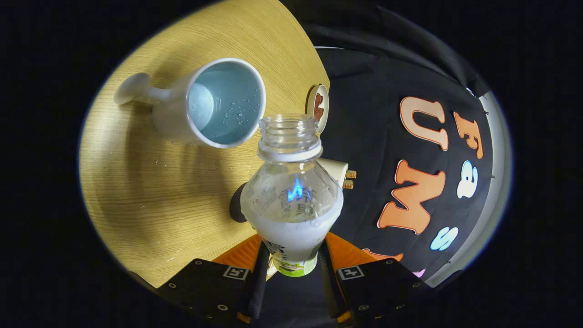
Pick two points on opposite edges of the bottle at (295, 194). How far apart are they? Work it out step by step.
True span ≈ 5.9 cm
Edges: (247, 182), (342, 207)
Span in pixels = √((342 − 247)² + (207 − 182)²) = 98 px
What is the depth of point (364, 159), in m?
0.625
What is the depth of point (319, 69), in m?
0.459
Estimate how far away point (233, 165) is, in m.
0.239
